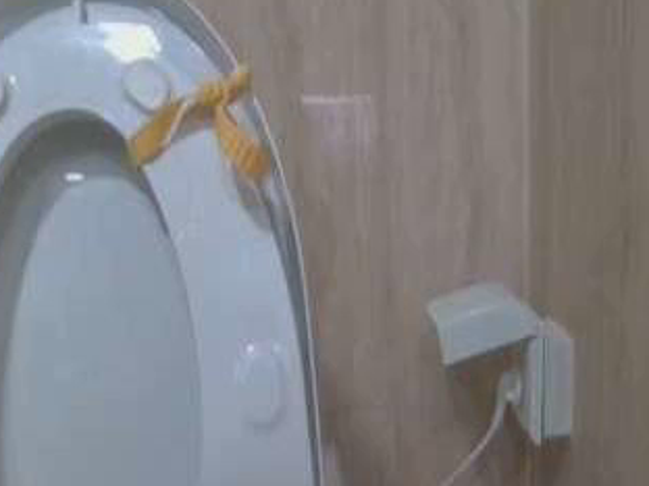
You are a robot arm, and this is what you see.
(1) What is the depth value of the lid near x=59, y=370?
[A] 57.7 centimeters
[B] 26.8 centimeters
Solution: [A]
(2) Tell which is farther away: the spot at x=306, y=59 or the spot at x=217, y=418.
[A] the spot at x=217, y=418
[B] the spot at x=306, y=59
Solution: [B]
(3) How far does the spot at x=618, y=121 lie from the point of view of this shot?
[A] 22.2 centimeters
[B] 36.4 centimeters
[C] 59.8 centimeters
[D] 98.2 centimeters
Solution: [C]
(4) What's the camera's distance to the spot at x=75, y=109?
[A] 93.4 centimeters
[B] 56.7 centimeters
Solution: [B]
